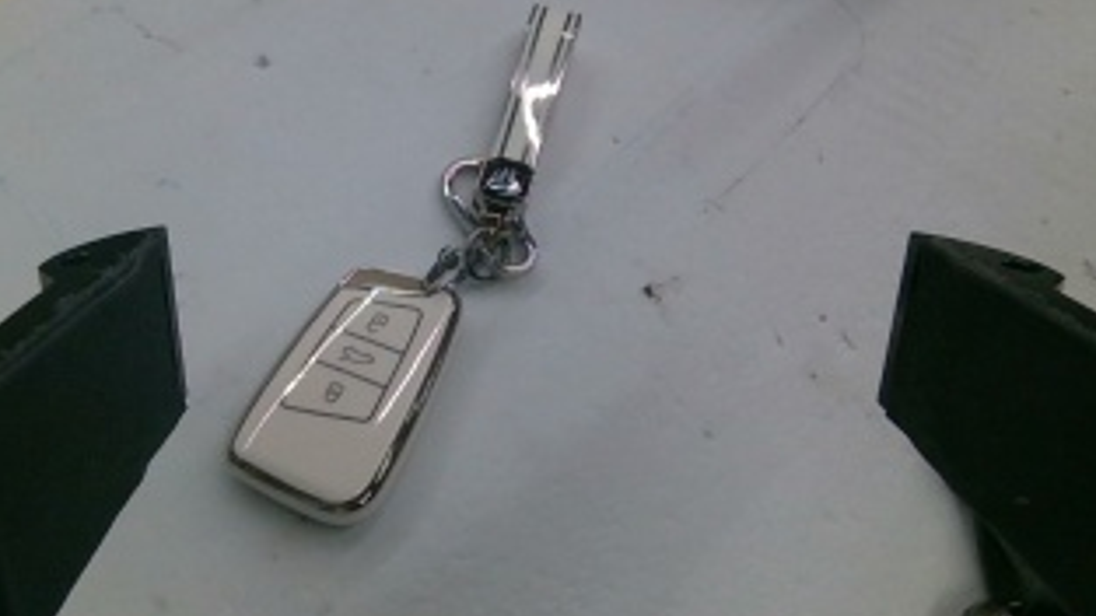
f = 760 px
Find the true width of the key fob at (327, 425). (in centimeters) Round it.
About 4 centimeters across.
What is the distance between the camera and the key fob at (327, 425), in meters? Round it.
Looks like 0.18 meters.
